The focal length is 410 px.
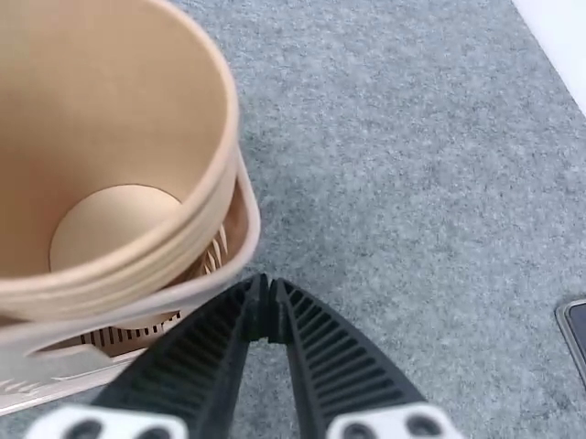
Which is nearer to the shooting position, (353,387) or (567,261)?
(353,387)

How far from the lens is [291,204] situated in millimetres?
297

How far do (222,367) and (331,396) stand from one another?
0.079 ft

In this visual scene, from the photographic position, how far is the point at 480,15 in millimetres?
437

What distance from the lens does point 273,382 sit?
0.248 meters

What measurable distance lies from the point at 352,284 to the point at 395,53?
228 millimetres

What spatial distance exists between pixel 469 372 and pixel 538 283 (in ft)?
0.318

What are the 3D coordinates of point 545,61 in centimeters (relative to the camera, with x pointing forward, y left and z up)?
(42.9, -26.3, 16.1)

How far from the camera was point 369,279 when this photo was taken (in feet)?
0.942

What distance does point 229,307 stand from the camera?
114 millimetres

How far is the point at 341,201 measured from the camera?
0.307 metres

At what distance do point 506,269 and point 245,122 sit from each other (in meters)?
0.227

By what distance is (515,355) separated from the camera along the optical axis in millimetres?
288

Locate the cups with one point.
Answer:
(111, 137)

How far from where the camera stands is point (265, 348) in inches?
10.04

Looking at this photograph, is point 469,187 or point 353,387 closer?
point 353,387

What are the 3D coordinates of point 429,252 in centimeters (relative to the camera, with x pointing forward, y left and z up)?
(30.6, -10.3, -2.6)
